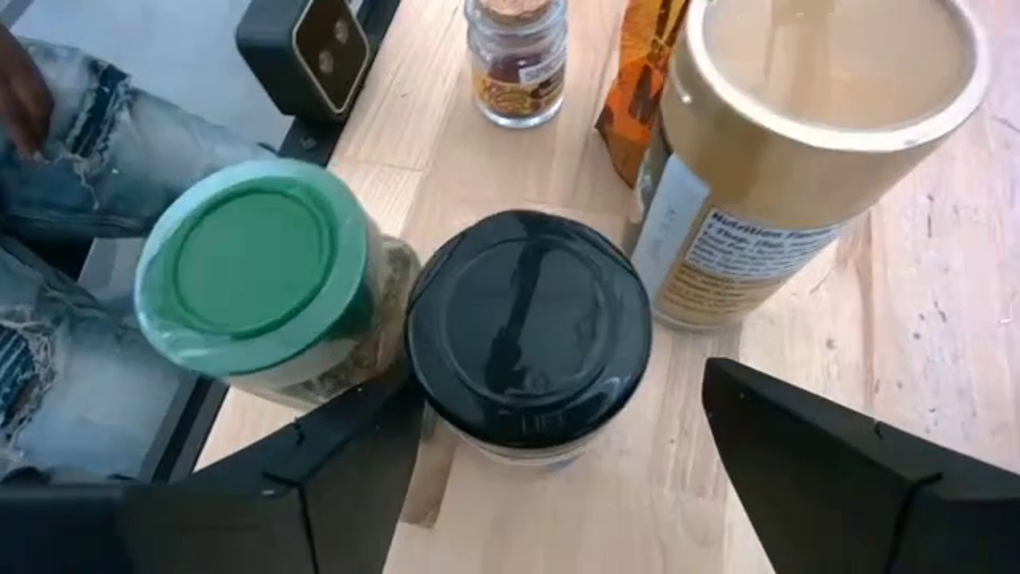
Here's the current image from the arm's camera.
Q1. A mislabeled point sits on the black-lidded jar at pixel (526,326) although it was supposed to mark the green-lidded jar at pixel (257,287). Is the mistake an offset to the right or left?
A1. right

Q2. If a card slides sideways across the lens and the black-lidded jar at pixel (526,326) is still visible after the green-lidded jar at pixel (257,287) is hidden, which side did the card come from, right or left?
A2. left

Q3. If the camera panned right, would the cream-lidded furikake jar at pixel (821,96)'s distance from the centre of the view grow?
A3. no

